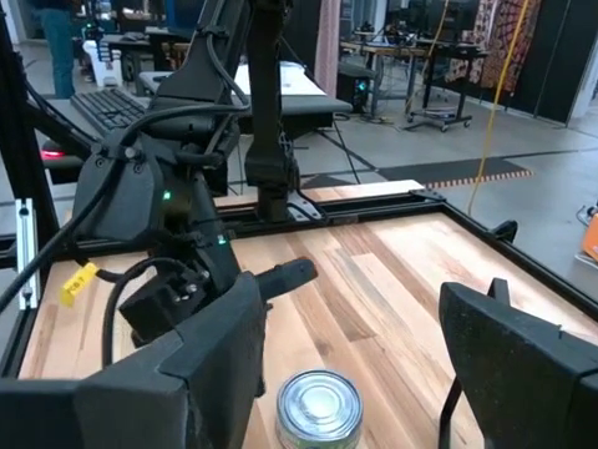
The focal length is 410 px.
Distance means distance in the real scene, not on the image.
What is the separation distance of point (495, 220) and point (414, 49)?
2.764 metres

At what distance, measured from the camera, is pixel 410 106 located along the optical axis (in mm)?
5384

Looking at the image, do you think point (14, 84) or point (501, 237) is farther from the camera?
point (501, 237)

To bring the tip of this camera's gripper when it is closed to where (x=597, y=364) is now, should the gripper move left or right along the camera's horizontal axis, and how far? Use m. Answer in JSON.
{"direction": "right", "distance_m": 0.029}

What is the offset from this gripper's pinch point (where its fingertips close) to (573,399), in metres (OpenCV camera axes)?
(0.023, 0.006, -0.053)

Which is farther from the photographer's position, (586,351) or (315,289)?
(315,289)

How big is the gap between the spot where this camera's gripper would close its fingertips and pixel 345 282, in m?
0.515

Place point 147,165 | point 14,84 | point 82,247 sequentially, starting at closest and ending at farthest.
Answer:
1. point 147,165
2. point 14,84
3. point 82,247

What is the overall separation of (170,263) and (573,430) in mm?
291

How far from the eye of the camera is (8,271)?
2.357ft

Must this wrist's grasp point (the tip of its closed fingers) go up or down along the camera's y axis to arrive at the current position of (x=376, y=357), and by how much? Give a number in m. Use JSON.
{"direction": "down", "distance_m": 0.142}

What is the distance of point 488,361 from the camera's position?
0.078 meters

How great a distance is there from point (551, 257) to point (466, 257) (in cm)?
212.2

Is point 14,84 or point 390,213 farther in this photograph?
point 390,213

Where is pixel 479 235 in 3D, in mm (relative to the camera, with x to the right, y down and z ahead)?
(349, 20, 761)

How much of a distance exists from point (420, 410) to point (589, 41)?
6149 millimetres

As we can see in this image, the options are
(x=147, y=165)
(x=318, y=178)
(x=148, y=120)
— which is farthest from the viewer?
(x=318, y=178)

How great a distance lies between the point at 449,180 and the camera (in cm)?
341.9

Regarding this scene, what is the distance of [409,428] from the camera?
40.2 cm

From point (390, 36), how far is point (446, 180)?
8.194ft

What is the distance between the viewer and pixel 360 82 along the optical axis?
5124 millimetres

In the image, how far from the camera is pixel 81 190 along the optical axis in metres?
0.285

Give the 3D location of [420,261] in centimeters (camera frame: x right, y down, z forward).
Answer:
(20.8, 6.3, 67.9)

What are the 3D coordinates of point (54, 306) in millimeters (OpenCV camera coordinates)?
(-320, 107, 540)

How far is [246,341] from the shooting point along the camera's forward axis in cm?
8.6

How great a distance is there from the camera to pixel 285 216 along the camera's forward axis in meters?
0.749

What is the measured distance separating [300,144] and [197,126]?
3836mm
